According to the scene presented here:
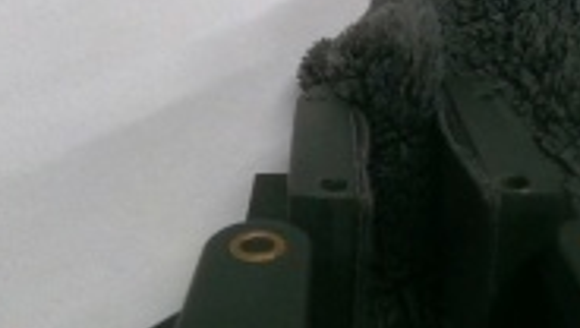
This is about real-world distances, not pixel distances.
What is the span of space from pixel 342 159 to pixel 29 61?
60 mm

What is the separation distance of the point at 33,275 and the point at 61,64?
0.111 ft

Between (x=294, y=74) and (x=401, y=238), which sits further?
(x=294, y=74)

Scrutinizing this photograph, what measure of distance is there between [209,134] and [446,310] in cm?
4.8

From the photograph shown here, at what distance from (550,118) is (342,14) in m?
0.048

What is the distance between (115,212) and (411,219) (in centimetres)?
4.5

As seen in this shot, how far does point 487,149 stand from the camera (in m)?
0.078

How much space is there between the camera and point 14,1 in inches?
4.48

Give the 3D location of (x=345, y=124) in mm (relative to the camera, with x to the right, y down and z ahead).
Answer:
(7, -5, 85)

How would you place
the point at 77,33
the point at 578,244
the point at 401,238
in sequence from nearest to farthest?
the point at 578,244, the point at 401,238, the point at 77,33

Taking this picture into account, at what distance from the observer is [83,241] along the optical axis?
0.104 m

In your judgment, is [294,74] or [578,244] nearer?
[578,244]

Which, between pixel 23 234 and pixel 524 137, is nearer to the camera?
pixel 524 137

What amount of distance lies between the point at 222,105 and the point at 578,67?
0.186 feet

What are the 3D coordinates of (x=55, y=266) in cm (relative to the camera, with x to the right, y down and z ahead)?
(-3.4, 1.5, 10.2)

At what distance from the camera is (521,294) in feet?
0.242

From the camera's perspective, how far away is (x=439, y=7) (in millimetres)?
94

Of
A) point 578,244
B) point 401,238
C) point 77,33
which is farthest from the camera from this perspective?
point 77,33

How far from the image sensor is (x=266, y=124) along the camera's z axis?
0.116m

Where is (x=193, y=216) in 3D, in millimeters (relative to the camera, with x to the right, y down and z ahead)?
(-15, 8, 109)

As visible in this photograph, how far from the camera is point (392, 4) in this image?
0.303 feet

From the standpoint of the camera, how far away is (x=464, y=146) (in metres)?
0.082

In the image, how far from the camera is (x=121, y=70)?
0.114m
